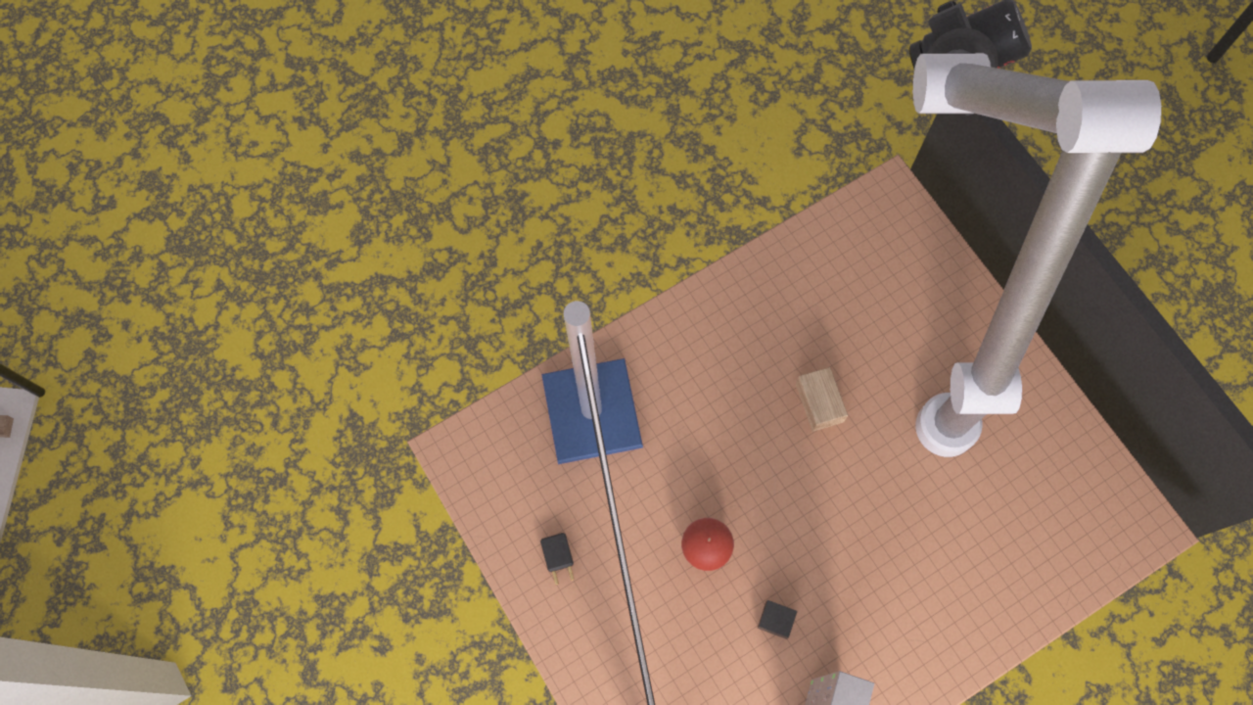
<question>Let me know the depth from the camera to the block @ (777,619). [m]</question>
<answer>roughly 1.33 metres</answer>
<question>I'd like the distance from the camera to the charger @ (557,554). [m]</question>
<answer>roughly 1.36 metres</answer>
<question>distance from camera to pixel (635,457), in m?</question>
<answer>roughly 1.41 metres</answer>
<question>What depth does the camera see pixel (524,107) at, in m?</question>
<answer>roughly 2.58 metres</answer>
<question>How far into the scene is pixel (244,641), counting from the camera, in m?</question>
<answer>roughly 2.22 metres</answer>
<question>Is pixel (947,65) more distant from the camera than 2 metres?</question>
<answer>no</answer>
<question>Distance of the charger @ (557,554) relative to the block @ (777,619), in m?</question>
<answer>roughly 0.27 metres</answer>
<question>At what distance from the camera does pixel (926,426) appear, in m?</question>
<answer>roughly 1.38 metres</answer>
